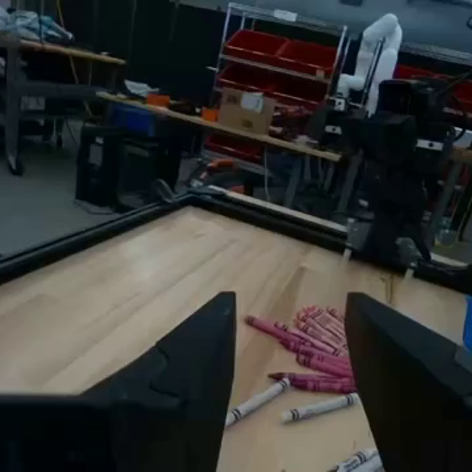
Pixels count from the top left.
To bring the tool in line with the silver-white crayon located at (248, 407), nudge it left.
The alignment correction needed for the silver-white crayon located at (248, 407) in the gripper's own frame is 0.6 in left and 7.2 in down.
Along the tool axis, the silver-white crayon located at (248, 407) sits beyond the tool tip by 6.9 in.
